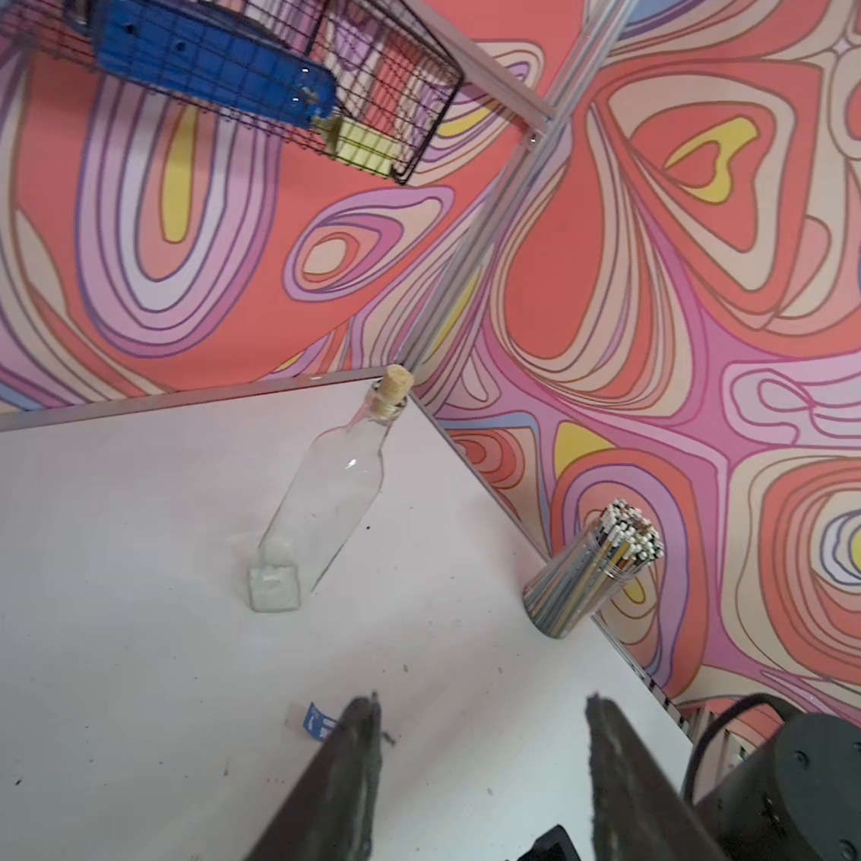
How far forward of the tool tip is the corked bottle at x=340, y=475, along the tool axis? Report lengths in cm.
28.6cm.

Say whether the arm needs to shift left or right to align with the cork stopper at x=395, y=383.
Left.

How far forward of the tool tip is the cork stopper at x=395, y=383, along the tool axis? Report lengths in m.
0.284m.

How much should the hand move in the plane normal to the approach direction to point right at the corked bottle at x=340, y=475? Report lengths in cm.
Left 10.8cm, down 12.0cm.

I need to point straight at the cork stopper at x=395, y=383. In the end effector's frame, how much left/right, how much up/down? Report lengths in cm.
Left 5.9cm, down 4.6cm.

